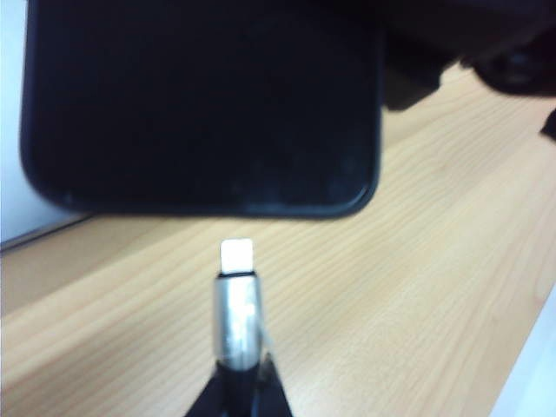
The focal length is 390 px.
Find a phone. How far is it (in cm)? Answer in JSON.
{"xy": [201, 104], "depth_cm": 8.6}
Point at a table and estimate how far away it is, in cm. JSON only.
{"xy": [390, 287], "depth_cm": 23.7}
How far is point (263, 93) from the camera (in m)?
0.09
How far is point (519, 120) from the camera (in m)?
0.45
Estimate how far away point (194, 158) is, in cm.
8.5
